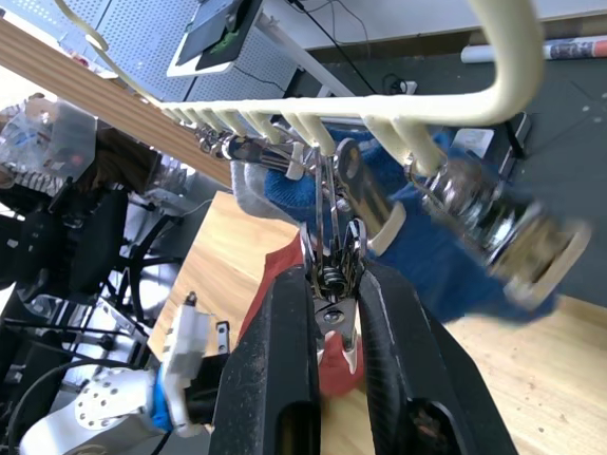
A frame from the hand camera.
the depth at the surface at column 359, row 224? approximately 10.5 centimetres
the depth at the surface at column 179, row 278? approximately 77.6 centimetres
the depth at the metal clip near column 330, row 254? approximately 10.2 centimetres
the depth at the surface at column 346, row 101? approximately 9.8 centimetres
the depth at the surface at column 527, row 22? approximately 6.7 centimetres
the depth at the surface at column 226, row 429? approximately 6.0 centimetres
